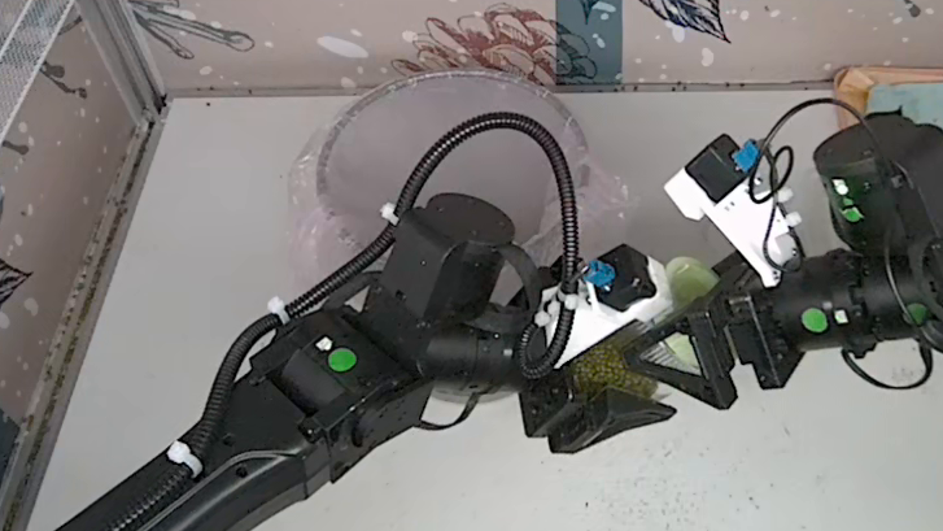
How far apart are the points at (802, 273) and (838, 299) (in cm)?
2.9
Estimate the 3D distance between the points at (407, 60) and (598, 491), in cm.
62.7
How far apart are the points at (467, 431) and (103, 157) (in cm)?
77.7
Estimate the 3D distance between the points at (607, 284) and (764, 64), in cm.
75.8
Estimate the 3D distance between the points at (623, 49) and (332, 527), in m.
0.682
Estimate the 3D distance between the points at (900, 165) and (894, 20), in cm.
80.7
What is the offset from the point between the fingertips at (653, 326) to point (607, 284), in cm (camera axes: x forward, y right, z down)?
-7.2, -3.6, -3.8
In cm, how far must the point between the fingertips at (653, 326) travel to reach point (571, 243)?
11.2
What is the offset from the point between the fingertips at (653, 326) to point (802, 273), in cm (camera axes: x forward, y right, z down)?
-8.0, 8.2, -4.6
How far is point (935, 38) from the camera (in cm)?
123.5
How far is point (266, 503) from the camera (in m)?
0.490
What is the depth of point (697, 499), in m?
0.892
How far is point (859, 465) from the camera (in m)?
0.916
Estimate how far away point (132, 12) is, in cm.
118.9
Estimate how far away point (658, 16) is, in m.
1.217
